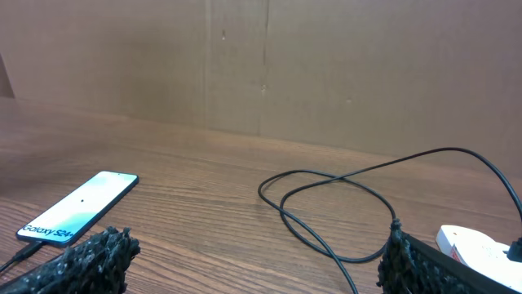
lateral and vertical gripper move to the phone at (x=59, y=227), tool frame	left 258 mm; down 164 mm
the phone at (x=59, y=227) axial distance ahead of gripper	190 mm
